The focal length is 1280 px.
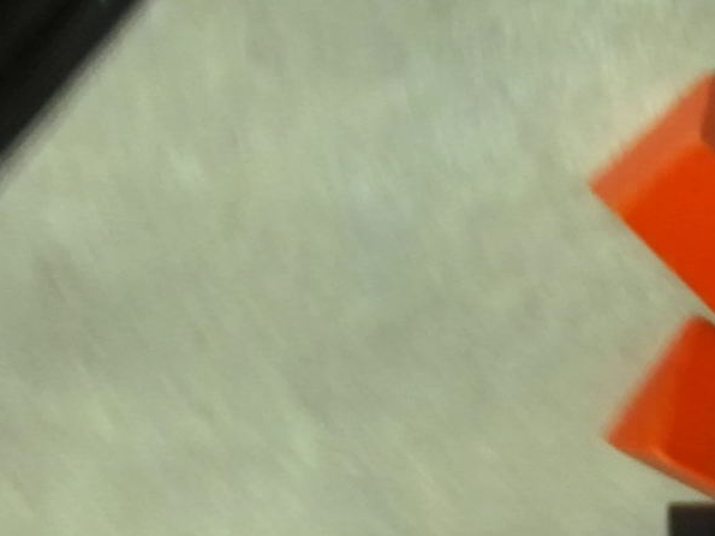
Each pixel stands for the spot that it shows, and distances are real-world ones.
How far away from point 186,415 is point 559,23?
14.2 cm

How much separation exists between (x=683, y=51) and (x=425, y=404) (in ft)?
0.368

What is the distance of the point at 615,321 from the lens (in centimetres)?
31.9

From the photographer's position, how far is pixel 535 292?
12.59 inches

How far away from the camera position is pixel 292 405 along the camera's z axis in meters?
0.344

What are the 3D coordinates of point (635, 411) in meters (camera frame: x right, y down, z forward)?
(0.070, 0.036, 0.320)

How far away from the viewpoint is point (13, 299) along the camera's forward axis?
0.344 metres

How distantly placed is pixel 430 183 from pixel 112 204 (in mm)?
76

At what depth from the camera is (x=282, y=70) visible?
0.308 meters

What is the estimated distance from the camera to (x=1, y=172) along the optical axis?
0.331m

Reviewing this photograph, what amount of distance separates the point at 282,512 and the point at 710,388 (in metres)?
0.125

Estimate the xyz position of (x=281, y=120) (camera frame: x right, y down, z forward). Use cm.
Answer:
(-1.6, -3.3, 31.3)

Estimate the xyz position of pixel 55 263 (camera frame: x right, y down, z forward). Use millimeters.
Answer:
(-72, 0, 338)

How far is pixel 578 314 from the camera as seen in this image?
320mm

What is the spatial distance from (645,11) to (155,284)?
13.7 cm

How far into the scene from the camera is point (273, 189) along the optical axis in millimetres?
320

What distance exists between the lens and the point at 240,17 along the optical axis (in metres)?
0.305
